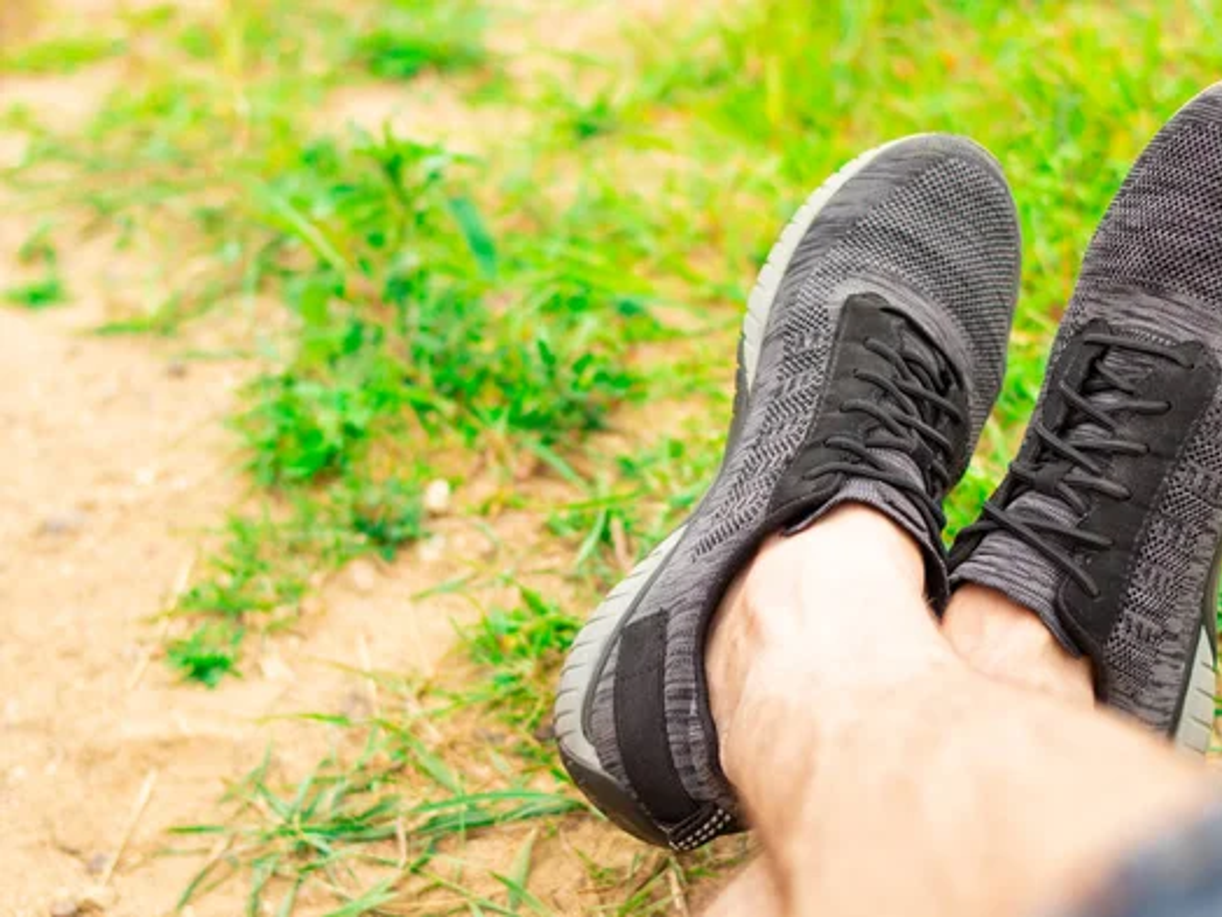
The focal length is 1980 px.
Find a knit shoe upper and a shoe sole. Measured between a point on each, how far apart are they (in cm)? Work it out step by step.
Knit shoe upper: at (805, 451), depth ≈ 72.5 cm
Shoe sole: at (654, 563), depth ≈ 73.0 cm
Gap in the image plane ≈ 6.9 cm
Depth gap = 73.0 - 72.5 = 0.5 cm
Straight-line distance = sqrt(gap in the image plane^2 + depth gap^2) = sqrt(6.9^2 + 0.5^2) = 6.9 cm
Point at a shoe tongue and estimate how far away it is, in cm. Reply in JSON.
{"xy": [1050, 507], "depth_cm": 71.9}
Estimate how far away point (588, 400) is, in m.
0.869
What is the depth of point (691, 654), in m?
0.671
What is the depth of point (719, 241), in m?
0.955
